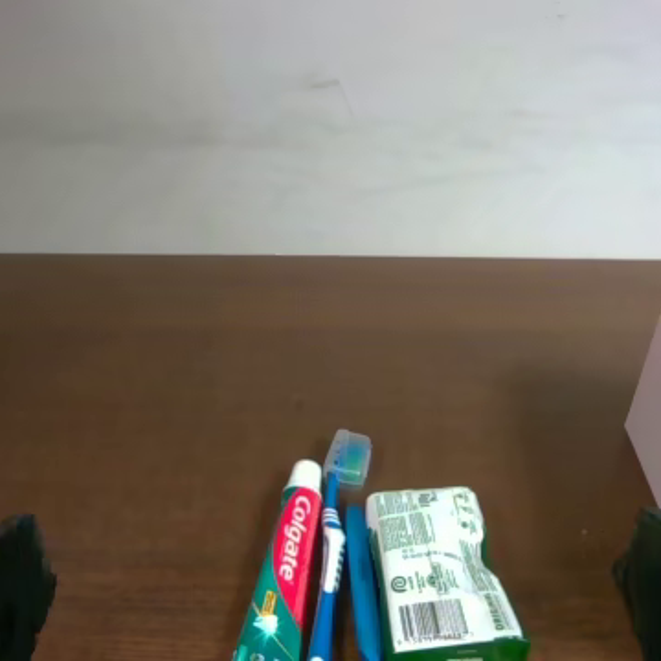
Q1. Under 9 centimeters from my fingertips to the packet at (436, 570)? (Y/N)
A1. N

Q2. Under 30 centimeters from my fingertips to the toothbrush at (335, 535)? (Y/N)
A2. Y

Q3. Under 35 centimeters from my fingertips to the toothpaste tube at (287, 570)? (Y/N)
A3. Y

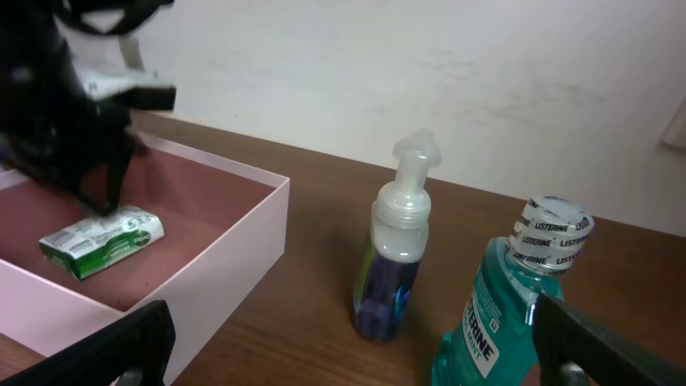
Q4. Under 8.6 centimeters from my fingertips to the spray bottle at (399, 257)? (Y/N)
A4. N

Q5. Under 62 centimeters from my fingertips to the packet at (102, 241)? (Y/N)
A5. Y

